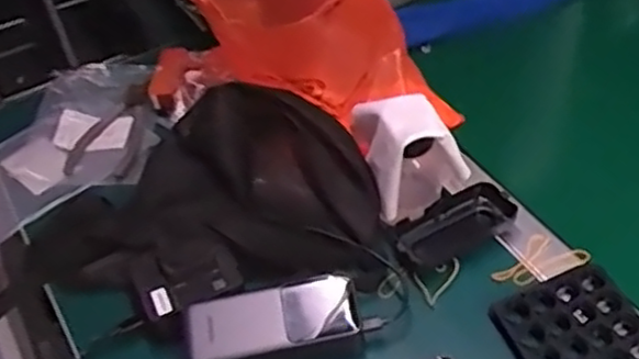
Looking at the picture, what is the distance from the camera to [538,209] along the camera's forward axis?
1.335m

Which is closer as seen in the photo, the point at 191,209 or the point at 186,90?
the point at 191,209

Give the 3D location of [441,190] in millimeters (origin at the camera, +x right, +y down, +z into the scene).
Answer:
(111, 10, 682)

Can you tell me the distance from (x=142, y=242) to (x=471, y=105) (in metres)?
0.750

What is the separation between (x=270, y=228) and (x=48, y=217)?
206mm

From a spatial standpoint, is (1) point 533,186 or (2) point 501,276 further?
(1) point 533,186

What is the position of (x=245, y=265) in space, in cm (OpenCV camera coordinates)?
(-6.2, 7.3, 66.6)

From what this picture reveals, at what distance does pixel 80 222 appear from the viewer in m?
0.706

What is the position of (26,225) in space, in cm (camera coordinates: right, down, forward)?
(-25.9, 4.1, 71.7)

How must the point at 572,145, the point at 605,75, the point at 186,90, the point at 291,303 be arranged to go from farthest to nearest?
the point at 572,145
the point at 605,75
the point at 186,90
the point at 291,303

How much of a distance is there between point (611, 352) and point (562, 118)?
0.745 metres

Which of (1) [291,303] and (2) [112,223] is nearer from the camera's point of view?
(1) [291,303]

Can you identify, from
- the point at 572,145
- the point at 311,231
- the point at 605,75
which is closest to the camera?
the point at 311,231

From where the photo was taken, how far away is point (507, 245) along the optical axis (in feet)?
2.144

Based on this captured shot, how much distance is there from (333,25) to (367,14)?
39mm

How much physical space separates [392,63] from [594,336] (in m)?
0.310

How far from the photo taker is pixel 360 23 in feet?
2.100

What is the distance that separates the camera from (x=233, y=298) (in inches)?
23.30

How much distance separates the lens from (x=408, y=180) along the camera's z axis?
67.9cm

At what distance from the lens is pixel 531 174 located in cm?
133.8

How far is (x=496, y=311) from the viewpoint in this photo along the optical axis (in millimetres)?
616

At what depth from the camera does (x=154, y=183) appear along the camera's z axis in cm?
69.3

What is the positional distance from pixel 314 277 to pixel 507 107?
76.0 centimetres
